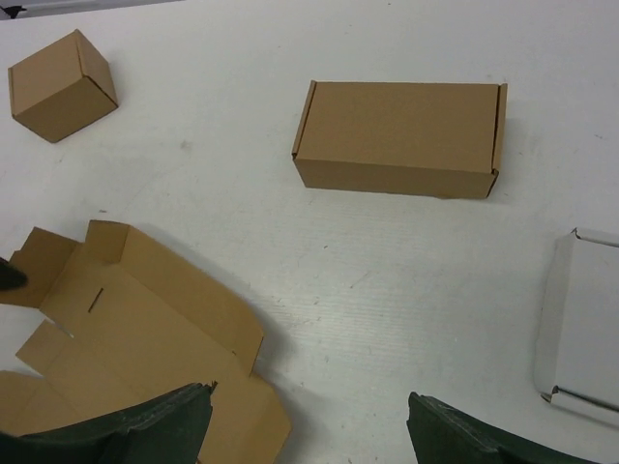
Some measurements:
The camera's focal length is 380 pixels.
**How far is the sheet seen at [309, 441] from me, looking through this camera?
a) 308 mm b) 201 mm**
a

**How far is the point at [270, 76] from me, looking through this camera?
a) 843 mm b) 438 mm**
b

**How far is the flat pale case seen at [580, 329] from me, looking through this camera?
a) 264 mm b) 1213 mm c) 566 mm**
a

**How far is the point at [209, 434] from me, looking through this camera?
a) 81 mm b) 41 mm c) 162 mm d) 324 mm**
d

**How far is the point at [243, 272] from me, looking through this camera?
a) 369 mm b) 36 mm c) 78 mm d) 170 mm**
a

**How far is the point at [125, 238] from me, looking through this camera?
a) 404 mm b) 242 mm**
a

